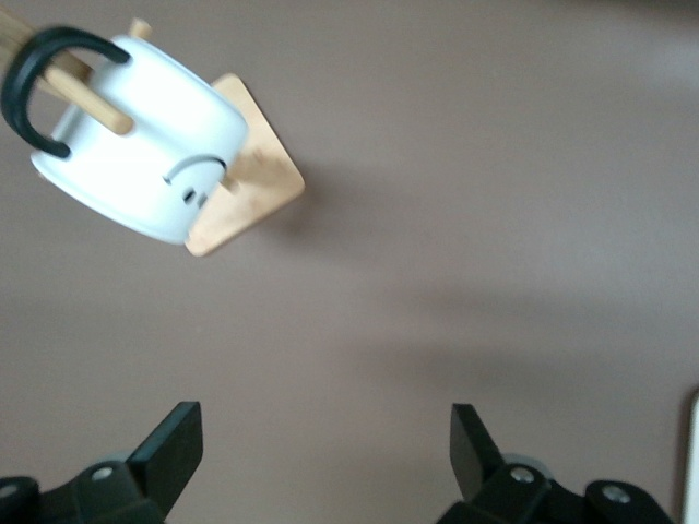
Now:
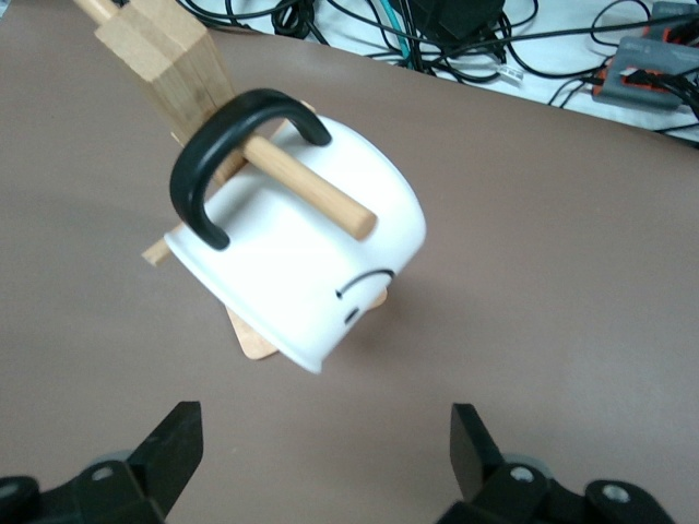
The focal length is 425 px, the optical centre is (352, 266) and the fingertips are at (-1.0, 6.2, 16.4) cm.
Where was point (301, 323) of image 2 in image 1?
[149, 207]
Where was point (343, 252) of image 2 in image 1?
[157, 147]
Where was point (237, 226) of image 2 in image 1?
[75, 138]
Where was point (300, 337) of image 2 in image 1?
[154, 219]
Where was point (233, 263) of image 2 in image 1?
[81, 169]
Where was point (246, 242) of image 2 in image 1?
[84, 151]
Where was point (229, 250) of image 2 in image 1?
[74, 159]
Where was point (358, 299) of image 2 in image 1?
[189, 182]
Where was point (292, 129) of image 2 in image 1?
[102, 52]
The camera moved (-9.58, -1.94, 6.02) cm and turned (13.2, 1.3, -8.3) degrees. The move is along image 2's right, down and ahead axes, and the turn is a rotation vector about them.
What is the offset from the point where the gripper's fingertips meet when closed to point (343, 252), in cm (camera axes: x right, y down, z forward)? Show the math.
In image 1: (157, 147)
Lens distortion: small
Without the rotation = (157, 147) rotated by (-13.2, -1.3, 8.3) degrees = (166, 221)
Disparity in x = 166 - 343 = -177 px
Pixels from centre = 166 - 352 = -186 px
Depth = (focal length * move right - pixels from centre * move ahead) / disparity = (425 * (-9.58) - (-186) * 6.02) / (-177) = (-4071.5 - (-1119.72)) / (-177) = -2951.78 / (-177) = 16.7 cm
Right of the camera = (x - centre x) * depth / focal length = (343 - 352) * 16.7 / 425 = -0.4 cm
Down from the camera = (y - centre y) * depth / focal length = (252 - 266) * 16.7 / 425 = -0.6 cm
From the fingertips = (right, down, depth) - fingertips = (-0.4, -0.6, 16.7) - (-1.0, 6.2, 16.4) = (0.6, -6.8, 0.3) cm
If I closed now, would that point be between the fingertips? no
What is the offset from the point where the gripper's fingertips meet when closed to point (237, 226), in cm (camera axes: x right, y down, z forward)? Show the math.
In image 1: (75, 138)
Lens distortion: small
Without the rotation = (75, 138) rotated by (-13.2, -1.3, 8.3) degrees = (89, 201)
Disparity in x = 89 - 237 = -148 px
Pixels from centre = 89 - 352 = -263 px
Depth = (focal length * move right - pixels from centre * move ahead) / disparity = (425 * (-9.58) - (-263) * 6.02) / (-148) = (-4071.5 - (-1583.26)) / (-148) = -2488.24 / (-148) = 16.8 cm
Right of the camera = (x - centre x) * depth / focal length = (237 - 352) * 16.8 / 425 = -4.5 cm
Down from the camera = (y - centre y) * depth / focal length = (226 - 266) * 16.8 / 425 = -1.6 cm
From the fingertips = (right, down, depth) - fingertips = (-4.5, -1.6, 16.8) - (-1.0, 6.2, 16.4) = (-3.5, -7.8, 0.4) cm
If I closed now, would that point be between the fingertips? no
